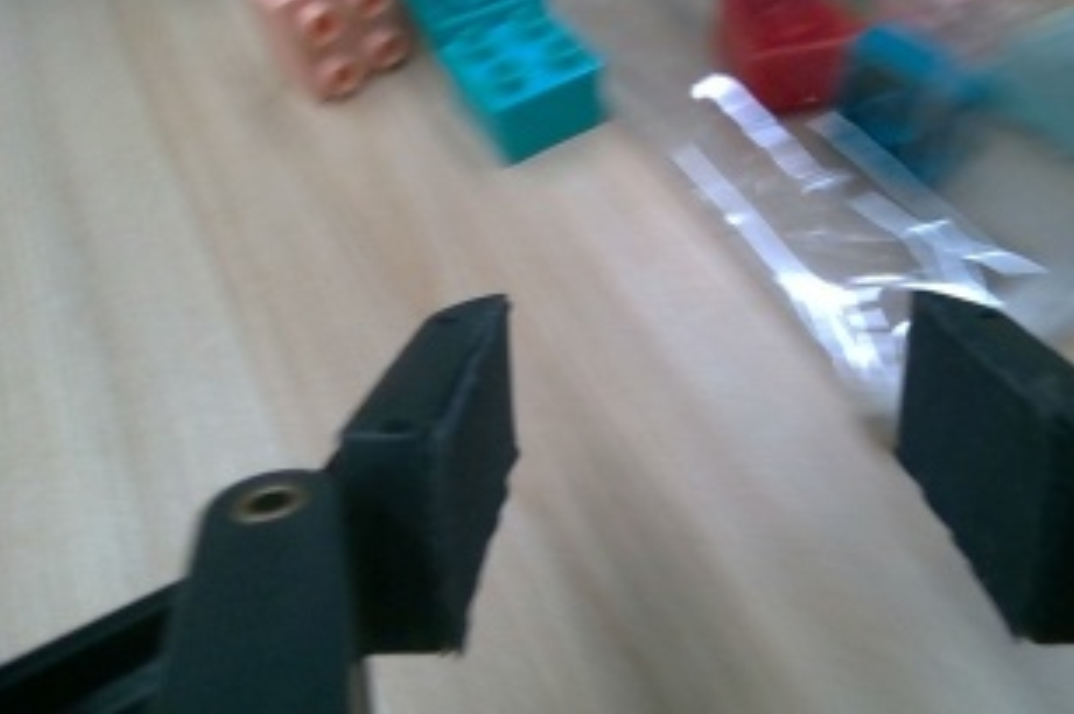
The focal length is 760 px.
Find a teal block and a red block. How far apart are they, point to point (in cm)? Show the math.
Teal block: at (519, 64), depth ≈ 18.9 cm
Red block: at (785, 36), depth ≈ 19.8 cm
Difference across the image ≈ 6.8 cm
Depth difference = 19.8 − 18.9 = 0.9 cm
Straight-line distance = √(difference across the image² + depth difference²) = √(6.8² + 0.9²) = 6.9 cm
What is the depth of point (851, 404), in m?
0.159
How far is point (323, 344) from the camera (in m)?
0.168
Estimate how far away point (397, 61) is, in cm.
22.0
